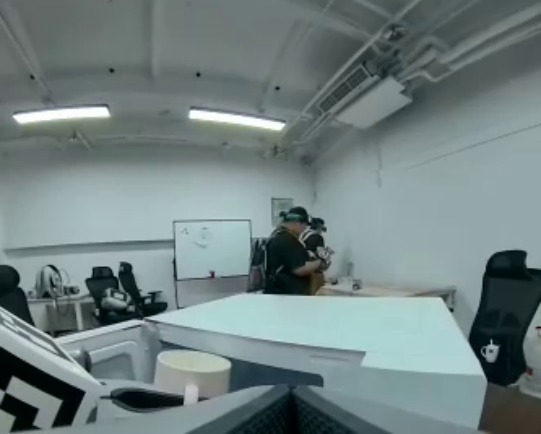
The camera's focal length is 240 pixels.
Need depth of the cup at (194, 371) from the camera. (Unit: m) Roughly is fine.
0.2 meters

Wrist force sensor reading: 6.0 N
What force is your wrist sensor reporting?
6.0 N

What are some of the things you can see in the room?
Two people, whiteboard, office chairs, tables, mug, ceiling lights

Can you measure the cup at (194, 371) to point (333, 244)? (Unit: m) Roughly is fine.
4.0 meters

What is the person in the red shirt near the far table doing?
The person nearest you by the far table is wearing a black shirt, not a red one, and is looking down with their hands in front of them.

Guess how far point (393, 265) is from the lens. (Unit: m) Roughly is fine.
2.8 meters

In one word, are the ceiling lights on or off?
On

